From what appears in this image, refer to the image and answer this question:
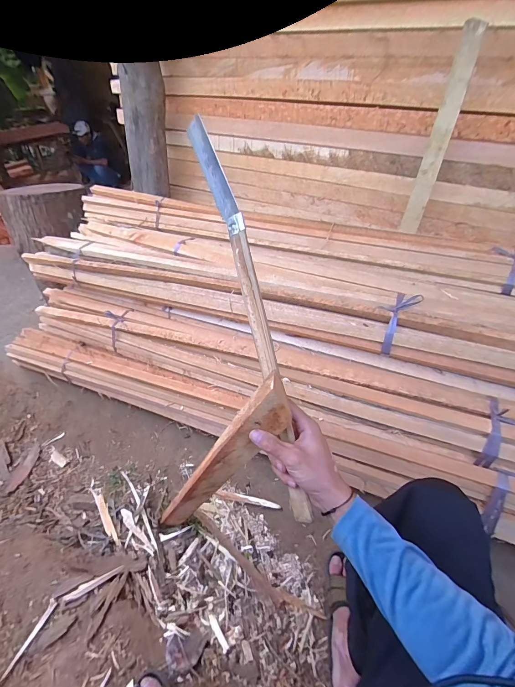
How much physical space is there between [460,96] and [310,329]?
64.3 cm

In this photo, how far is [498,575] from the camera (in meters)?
0.688

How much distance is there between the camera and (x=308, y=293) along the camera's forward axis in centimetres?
80.4

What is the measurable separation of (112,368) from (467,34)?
49.07 inches

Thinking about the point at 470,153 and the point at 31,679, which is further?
the point at 470,153

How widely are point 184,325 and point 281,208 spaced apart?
0.609 metres

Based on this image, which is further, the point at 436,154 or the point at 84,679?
the point at 436,154

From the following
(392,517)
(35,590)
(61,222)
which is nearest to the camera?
(392,517)

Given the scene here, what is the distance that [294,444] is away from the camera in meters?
0.410

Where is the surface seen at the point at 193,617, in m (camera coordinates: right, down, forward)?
(-0.147, 0.628, 0.719)

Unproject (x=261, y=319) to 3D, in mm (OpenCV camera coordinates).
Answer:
(5, -33, 426)

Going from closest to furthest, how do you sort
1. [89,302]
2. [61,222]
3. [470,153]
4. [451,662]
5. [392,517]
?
1. [451,662]
2. [392,517]
3. [470,153]
4. [89,302]
5. [61,222]

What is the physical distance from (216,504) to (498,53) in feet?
4.512

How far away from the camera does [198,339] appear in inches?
35.97

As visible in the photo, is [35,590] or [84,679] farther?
[35,590]

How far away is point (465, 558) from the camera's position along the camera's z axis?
462 mm

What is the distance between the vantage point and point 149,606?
0.724 meters

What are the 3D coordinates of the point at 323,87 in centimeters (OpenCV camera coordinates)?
(20.7, -80.2, 98.3)

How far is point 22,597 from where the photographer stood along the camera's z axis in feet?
2.357

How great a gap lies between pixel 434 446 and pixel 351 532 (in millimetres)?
436

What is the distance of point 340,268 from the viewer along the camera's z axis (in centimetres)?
91.1

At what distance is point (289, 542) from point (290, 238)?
2.837ft

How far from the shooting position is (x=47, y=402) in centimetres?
115.7
